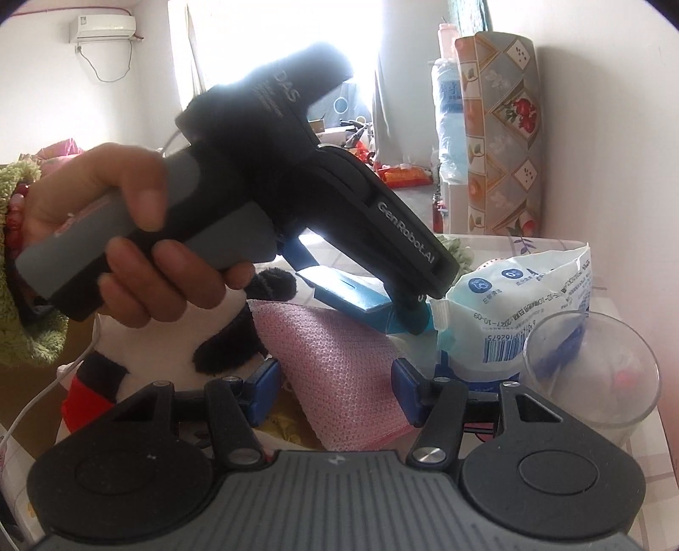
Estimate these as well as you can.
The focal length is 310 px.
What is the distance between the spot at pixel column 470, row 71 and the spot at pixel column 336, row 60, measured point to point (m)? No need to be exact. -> 0.65 m.
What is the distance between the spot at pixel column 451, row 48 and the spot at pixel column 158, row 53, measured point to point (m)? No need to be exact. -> 3.07 m.
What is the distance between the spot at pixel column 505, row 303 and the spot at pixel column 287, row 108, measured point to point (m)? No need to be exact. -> 0.13 m.
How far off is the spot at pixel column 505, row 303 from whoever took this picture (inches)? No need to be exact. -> 6 in.
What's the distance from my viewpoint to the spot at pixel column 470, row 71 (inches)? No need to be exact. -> 21 in.
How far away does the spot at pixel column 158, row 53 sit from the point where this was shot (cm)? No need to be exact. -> 215 cm.
